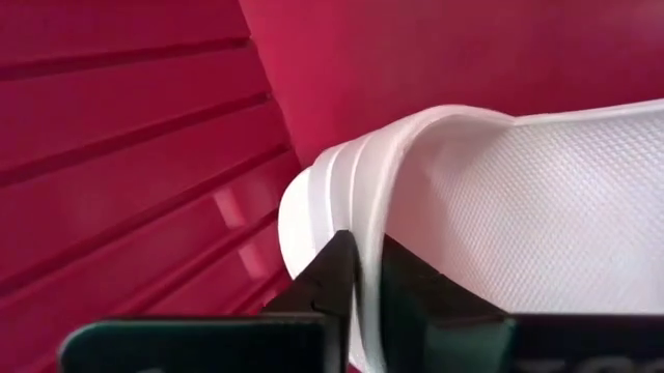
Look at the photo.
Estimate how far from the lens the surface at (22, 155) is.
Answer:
105 mm.
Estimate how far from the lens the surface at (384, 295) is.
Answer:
82 mm.
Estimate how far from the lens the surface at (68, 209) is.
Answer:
112 mm.
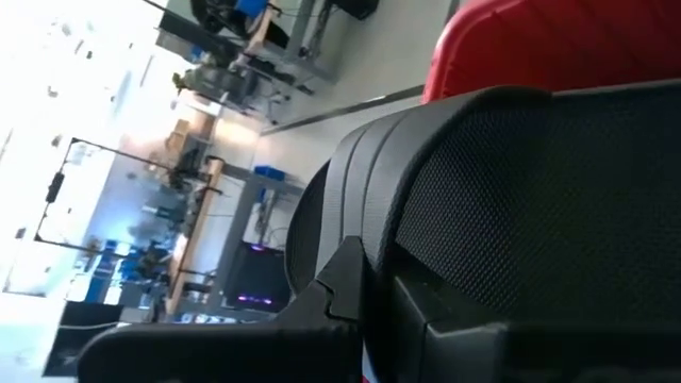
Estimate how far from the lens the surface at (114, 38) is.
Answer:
3654 mm.
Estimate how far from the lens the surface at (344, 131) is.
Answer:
2995 mm.
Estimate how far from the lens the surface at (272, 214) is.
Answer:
3425 mm.
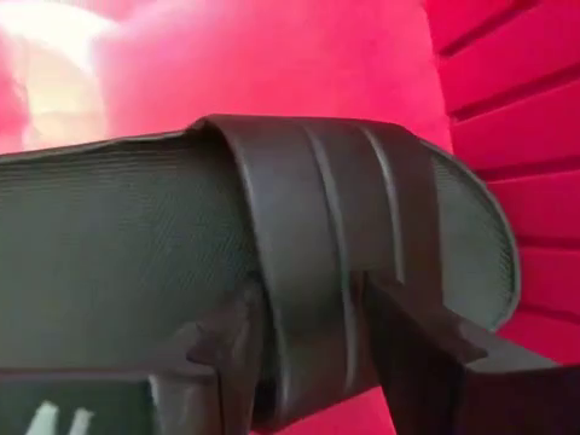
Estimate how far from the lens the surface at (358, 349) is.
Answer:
117 mm.
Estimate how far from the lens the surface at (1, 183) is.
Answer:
118 mm.
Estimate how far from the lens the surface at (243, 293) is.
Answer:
85 mm.
